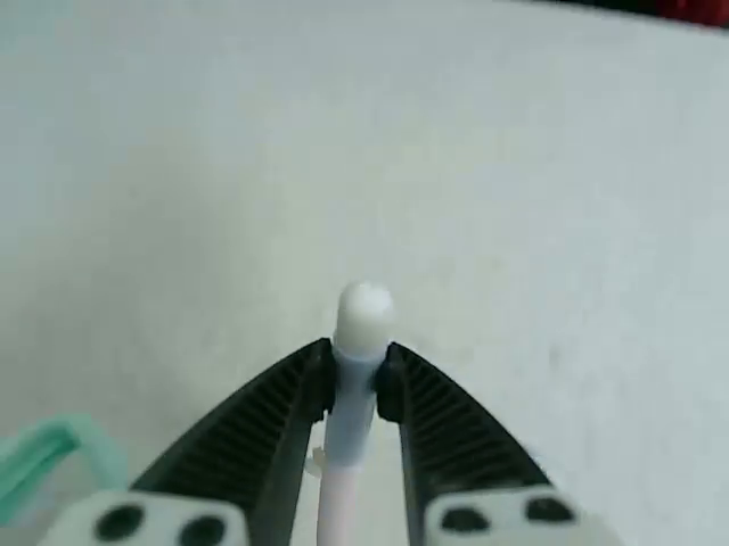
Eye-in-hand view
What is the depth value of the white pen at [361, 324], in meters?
0.128 meters

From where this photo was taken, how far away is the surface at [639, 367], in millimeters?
310 millimeters

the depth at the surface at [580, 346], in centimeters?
31.4 centimeters

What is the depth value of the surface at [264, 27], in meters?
0.350 meters

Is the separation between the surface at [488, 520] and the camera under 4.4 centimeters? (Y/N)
N

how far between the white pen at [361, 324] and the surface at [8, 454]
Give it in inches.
11.7 inches

